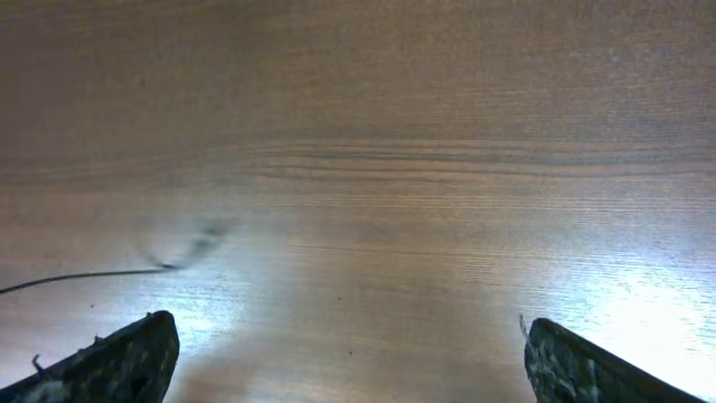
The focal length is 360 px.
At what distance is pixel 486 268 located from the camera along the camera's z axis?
12.81 inches

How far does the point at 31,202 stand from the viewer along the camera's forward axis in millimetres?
456

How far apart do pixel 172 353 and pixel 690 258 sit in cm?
36.3

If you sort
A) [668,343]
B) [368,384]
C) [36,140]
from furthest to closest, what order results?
[36,140] > [368,384] > [668,343]

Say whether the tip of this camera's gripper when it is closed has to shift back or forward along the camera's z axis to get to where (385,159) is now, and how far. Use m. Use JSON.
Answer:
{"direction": "forward", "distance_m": 0.233}

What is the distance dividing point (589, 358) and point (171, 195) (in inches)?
16.18

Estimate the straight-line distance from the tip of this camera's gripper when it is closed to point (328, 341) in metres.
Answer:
0.315

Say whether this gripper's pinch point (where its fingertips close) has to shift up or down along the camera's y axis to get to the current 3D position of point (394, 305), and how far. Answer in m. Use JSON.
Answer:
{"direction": "down", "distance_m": 0.068}

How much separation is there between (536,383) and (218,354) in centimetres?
42.2

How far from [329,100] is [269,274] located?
0.192 metres

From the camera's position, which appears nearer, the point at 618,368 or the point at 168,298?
the point at 618,368

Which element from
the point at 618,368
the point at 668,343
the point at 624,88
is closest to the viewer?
the point at 618,368

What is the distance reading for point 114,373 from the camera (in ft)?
0.232

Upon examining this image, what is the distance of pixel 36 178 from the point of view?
0.444 meters

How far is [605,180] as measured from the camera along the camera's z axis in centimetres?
28.5

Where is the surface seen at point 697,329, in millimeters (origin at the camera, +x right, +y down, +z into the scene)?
(278, 105, 292)

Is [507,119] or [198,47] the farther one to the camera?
[198,47]

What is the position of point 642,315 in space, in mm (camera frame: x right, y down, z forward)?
(240, 96, 300)

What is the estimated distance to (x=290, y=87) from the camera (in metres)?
0.336

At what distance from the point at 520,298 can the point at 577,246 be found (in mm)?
66

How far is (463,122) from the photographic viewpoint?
0.304 meters

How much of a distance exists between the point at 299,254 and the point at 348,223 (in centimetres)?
6.4

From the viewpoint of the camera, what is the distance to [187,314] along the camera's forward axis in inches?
16.89

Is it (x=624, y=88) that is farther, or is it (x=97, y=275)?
(x=97, y=275)

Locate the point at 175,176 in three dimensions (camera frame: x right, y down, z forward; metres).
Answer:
(-0.194, -0.026, 0.390)

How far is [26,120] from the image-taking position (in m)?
0.428

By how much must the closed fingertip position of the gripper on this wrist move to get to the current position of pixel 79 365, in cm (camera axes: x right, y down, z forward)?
(-4.9, -0.6, -3.1)
